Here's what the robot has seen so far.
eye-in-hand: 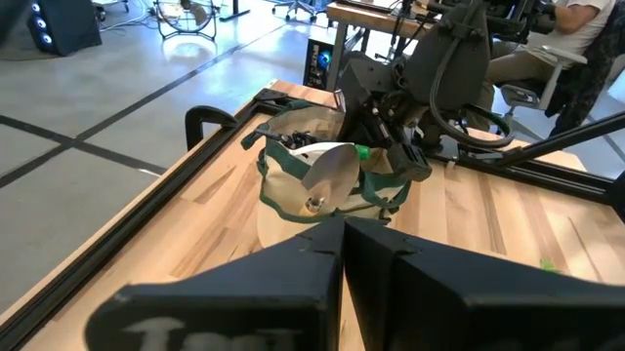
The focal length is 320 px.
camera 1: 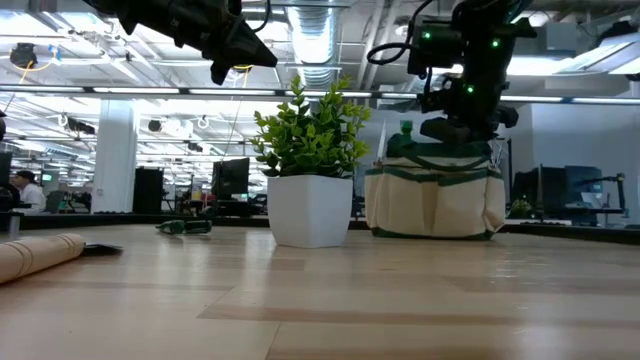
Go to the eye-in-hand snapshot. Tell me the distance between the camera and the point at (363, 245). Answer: 8.3cm.
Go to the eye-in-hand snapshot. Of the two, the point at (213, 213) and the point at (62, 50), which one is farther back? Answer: The point at (62, 50).
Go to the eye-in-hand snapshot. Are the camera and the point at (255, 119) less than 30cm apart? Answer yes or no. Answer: No.
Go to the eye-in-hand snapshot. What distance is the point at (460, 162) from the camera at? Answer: 62.7cm.
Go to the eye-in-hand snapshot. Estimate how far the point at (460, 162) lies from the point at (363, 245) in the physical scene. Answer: 61.3cm.
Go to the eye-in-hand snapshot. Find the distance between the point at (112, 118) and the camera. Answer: 213.7cm.
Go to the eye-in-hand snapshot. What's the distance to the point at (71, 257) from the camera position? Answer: 35.2cm.
